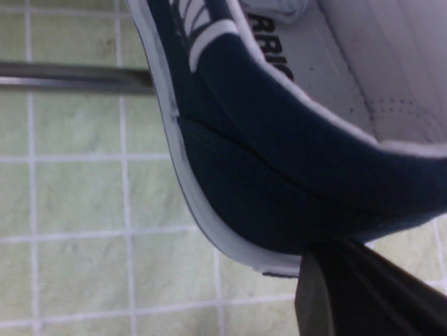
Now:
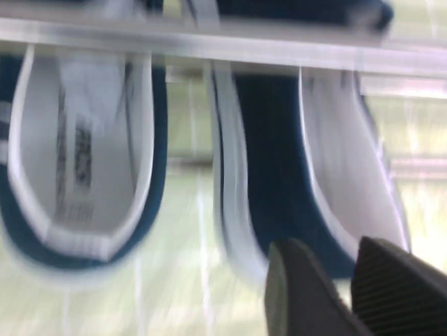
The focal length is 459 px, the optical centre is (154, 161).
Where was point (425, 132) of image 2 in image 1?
out of view
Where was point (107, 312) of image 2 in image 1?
[184, 287]
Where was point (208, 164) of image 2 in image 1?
hidden
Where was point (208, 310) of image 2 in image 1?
hidden
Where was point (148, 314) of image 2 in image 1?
[233, 290]
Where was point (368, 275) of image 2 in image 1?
on the gripper
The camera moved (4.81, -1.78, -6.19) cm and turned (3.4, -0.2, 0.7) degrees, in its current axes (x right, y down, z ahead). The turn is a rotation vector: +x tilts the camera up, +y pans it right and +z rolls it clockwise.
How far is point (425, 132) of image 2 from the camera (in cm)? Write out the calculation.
In image 1: out of view, so can't triangulate
Depth by eye ≈ 38.8 cm
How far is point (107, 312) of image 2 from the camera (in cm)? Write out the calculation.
In image 1: (184, 287)
Lens distortion: small
Without the rotation = (184, 287) rotated by (-3.4, 0.2, -0.7) degrees = (188, 316)
Disparity in x = 188 − 107 = 81 px
Pixels from centre = 188 − 154 = 34 px
Depth = (focal length × move right − pixels from centre × move ahead) / disparity = (459 × 4.81 − 34 × (-6.19)) / 81 = (2207.79 − (-210.46)) / 81 = 2418.25 / 81 = 29.9 cm
